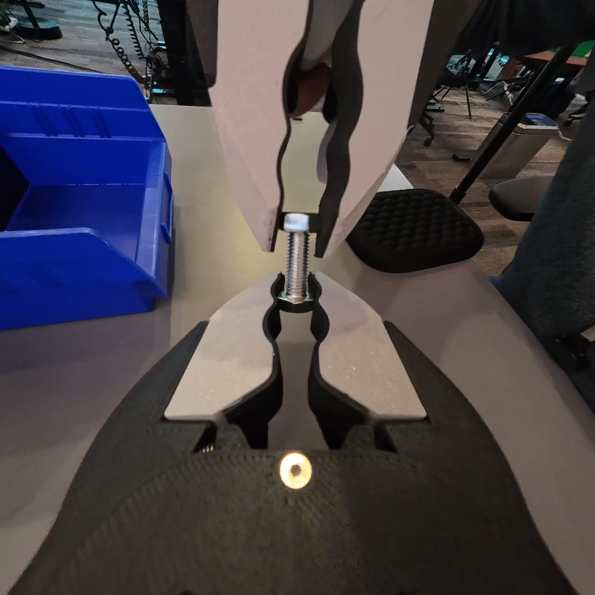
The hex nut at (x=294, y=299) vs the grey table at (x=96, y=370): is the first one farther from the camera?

nope

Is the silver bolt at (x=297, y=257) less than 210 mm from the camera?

yep

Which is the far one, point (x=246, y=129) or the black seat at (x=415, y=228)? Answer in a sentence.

Between point (x=246, y=129) and the black seat at (x=415, y=228), the more distant from the lens is the black seat at (x=415, y=228).

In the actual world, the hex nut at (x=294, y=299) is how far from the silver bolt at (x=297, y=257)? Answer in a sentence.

Between the hex nut at (x=294, y=299) and the silver bolt at (x=297, y=257), the distance is 18 mm.

